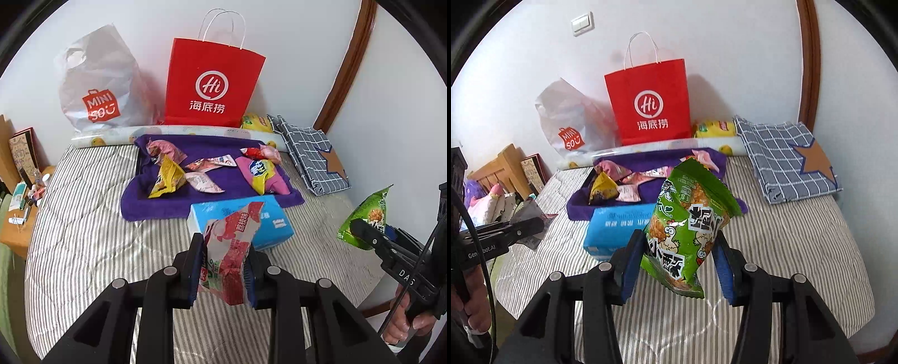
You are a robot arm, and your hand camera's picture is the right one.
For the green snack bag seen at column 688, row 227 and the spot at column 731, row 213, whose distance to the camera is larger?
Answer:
the spot at column 731, row 213
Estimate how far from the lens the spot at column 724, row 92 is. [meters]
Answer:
0.515 m
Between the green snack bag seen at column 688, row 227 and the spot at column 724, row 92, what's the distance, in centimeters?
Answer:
57.9 cm
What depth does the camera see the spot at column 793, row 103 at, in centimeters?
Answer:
49.8 cm
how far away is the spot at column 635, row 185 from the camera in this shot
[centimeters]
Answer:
40.5 cm
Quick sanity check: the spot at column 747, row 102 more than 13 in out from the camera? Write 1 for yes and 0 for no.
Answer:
1
